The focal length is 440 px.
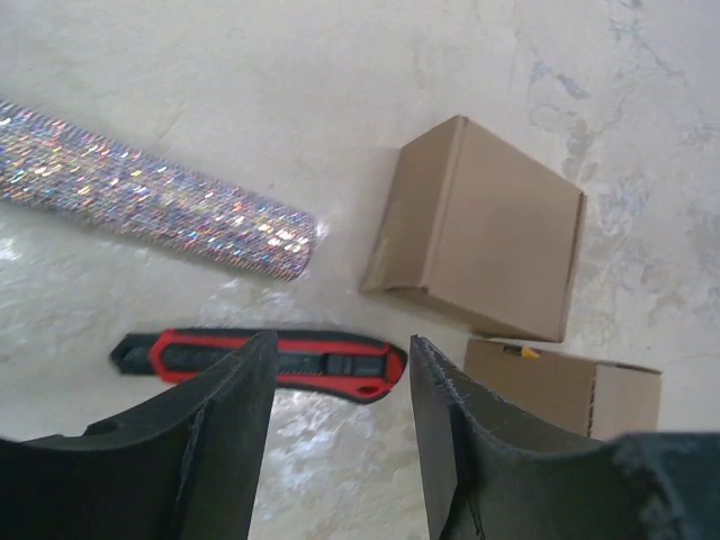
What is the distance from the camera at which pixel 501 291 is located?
0.245m

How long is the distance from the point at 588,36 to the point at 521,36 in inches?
3.40

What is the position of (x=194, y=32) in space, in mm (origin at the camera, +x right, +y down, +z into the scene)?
(-93, -129, 232)

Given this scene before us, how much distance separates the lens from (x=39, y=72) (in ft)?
0.659

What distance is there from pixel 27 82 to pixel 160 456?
8.59 inches

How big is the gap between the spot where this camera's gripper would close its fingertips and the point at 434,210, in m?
0.109

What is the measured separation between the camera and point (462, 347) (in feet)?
1.022

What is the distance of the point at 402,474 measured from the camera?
28.7 cm

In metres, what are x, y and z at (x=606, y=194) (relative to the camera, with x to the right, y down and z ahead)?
(0.215, -0.071, 0.390)

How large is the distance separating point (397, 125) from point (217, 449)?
24.8 cm

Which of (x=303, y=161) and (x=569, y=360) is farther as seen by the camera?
(x=303, y=161)

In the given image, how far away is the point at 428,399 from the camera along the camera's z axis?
0.108 metres

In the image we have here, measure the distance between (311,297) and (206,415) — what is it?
0.179m

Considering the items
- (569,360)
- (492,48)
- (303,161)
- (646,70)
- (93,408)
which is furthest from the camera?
(646,70)

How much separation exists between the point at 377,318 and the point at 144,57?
19.3 centimetres

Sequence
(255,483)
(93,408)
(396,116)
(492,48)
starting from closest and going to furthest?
(255,483)
(93,408)
(396,116)
(492,48)

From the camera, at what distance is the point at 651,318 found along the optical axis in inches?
16.45

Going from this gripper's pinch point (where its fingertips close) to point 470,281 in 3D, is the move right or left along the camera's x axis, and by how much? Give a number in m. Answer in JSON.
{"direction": "right", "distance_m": 0.063}

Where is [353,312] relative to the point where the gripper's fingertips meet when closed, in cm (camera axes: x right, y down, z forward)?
(0.0, -0.1, 12.4)

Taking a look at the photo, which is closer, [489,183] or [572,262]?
[489,183]

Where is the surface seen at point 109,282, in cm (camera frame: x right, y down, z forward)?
(-12.6, 0.5, 21.2)

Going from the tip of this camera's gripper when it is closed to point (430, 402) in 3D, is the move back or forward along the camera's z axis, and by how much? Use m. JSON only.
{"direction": "back", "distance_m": 0.044}

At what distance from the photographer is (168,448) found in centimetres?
6.4

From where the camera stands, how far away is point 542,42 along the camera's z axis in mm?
355

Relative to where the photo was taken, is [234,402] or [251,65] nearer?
[234,402]

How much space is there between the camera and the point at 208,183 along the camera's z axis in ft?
0.663

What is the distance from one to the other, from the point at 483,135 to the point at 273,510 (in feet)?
0.794
